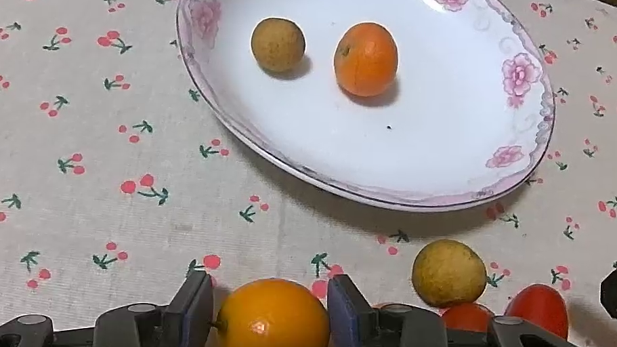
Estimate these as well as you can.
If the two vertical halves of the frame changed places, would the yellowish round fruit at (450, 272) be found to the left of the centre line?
yes
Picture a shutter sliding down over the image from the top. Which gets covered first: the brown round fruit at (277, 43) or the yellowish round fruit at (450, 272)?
the brown round fruit
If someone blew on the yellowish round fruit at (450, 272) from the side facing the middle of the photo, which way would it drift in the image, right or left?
right
